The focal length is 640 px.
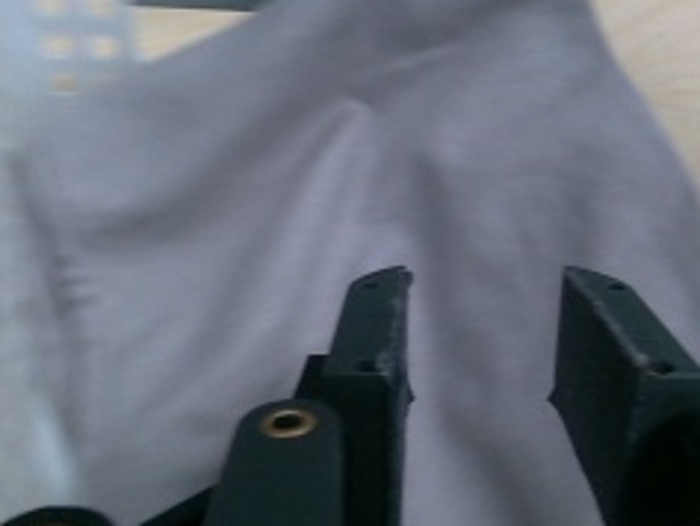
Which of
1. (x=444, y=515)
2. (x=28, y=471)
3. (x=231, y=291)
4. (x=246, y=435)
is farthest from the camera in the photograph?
(x=231, y=291)

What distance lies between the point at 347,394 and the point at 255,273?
15.3 cm

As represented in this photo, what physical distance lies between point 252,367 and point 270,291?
0.090 ft

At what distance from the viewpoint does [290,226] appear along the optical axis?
232mm

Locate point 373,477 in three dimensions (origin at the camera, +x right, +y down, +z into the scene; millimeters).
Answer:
(3, 25, 76)

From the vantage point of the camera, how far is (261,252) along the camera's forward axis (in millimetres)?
227

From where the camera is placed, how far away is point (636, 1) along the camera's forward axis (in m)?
0.45

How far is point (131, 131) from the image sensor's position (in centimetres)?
23.1

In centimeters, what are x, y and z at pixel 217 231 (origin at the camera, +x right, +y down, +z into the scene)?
(-4.5, -1.1, 23.0)

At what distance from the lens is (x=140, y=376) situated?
20.2 centimetres

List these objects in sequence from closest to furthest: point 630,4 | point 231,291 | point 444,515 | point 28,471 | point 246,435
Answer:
point 246,435 → point 28,471 → point 444,515 → point 231,291 → point 630,4

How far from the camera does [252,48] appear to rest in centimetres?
23.3

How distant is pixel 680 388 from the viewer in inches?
2.69

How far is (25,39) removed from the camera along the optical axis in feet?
0.74

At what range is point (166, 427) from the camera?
0.643 feet

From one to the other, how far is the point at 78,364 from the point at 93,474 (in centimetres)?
3.3

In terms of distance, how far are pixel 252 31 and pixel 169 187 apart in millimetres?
62

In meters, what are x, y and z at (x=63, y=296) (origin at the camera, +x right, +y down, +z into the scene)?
(-0.088, 0.011, 0.211)

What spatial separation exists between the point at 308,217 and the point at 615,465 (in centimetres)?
17.0

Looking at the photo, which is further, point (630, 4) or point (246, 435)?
point (630, 4)

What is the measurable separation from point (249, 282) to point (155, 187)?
1.78 inches

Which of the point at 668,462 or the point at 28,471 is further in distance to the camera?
the point at 28,471

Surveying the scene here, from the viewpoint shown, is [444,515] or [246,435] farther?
[444,515]
